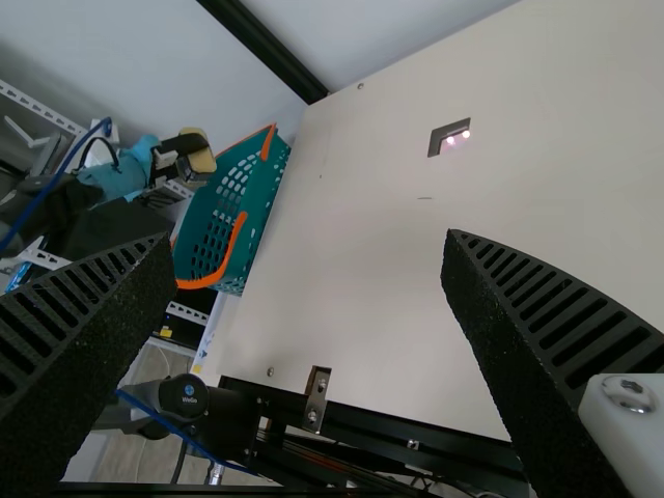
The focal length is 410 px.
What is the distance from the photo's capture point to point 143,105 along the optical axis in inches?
45.90

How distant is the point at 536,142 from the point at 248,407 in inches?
20.93

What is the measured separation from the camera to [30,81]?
3.884 ft

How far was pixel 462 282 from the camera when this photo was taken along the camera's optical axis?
10.8 cm

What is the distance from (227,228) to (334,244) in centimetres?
46.1

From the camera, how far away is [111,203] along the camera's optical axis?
51.61 inches

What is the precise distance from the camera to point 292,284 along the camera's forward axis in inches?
26.91

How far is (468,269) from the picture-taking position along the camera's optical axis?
0.10m

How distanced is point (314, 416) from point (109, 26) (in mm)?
949

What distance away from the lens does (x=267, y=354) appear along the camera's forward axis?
0.65 m

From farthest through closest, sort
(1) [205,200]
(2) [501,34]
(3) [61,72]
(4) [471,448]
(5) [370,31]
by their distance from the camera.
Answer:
(3) [61,72] > (1) [205,200] > (5) [370,31] > (2) [501,34] > (4) [471,448]

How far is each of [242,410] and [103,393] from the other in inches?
21.99

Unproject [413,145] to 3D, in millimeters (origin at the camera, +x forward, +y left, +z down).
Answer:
(623, -123, -158)

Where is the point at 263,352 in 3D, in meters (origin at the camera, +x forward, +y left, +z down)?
(0.659, 0.113, 0.167)

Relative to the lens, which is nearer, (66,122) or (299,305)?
(299,305)

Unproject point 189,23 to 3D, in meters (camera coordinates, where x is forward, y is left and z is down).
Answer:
(0.852, 0.303, -0.476)

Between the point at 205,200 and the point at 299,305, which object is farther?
the point at 205,200

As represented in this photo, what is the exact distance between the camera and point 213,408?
0.56 m

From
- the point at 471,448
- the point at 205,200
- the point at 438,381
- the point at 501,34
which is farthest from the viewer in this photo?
the point at 205,200

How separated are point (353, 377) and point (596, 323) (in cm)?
46.5

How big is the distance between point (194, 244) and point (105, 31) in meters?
0.53

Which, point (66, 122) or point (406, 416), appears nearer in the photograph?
point (406, 416)

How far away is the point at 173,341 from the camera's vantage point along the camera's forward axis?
4.997ft
